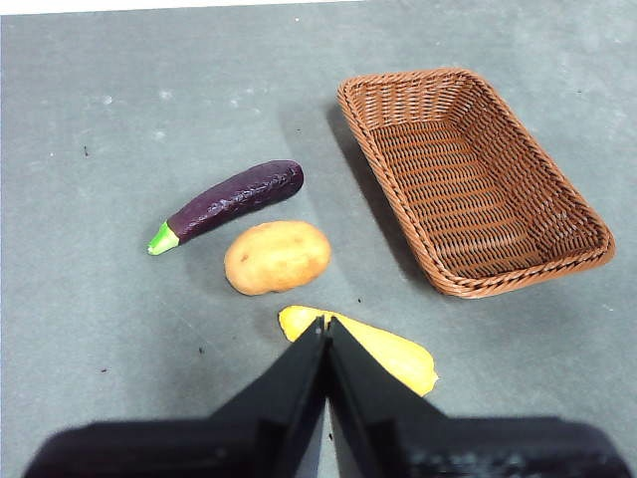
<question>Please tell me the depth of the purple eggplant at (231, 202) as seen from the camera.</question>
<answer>about 435 mm</answer>
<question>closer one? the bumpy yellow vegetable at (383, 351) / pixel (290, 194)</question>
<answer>the bumpy yellow vegetable at (383, 351)</answer>
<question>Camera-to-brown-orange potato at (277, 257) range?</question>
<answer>about 379 mm</answer>
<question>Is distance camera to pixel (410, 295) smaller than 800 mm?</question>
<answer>yes</answer>
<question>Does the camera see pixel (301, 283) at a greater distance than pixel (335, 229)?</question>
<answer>no</answer>
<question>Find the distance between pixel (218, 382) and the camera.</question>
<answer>about 362 mm</answer>
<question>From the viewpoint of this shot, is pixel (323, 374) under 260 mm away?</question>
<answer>yes</answer>
